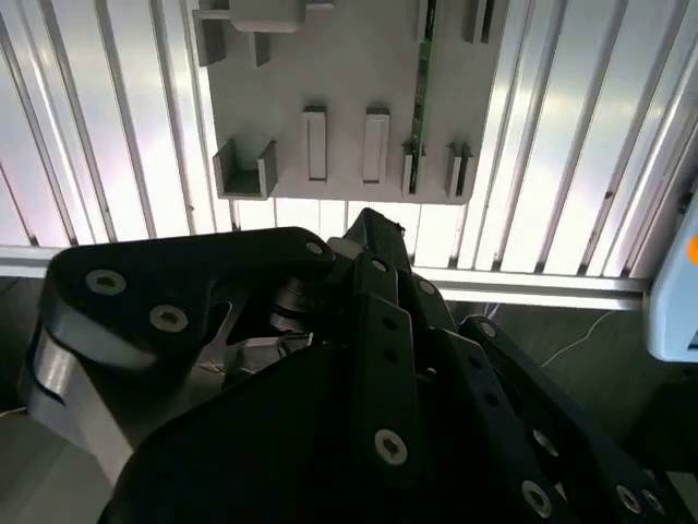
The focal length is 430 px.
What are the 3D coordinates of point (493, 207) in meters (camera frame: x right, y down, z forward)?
(0.124, -0.043, 0.368)

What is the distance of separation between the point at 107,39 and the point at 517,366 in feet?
1.16

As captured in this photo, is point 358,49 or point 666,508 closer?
point 666,508

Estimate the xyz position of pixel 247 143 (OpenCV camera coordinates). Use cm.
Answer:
(-7.9, -9.1, 34.1)

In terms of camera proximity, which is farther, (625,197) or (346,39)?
(625,197)

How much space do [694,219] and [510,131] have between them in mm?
152

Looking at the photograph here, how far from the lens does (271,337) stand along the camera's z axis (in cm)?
11.1

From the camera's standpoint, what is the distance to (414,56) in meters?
0.30

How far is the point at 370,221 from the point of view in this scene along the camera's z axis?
16.4cm

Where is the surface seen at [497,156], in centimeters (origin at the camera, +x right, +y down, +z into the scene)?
(12.1, -8.2, 34.5)

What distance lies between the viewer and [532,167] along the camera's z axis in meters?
0.35

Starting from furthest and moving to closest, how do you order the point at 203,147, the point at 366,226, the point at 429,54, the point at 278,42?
the point at 203,147
the point at 278,42
the point at 429,54
the point at 366,226

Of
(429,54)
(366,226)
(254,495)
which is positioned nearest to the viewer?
(254,495)

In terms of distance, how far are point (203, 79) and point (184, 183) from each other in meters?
0.09

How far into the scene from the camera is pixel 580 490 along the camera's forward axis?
3.37 inches

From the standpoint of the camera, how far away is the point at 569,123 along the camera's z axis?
1.073 feet

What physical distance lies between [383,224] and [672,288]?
0.31 meters

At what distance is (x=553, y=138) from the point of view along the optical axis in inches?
13.14

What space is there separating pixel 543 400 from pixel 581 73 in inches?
11.47

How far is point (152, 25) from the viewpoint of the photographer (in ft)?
1.00

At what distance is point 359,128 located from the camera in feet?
1.08

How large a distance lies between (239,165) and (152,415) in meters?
0.30
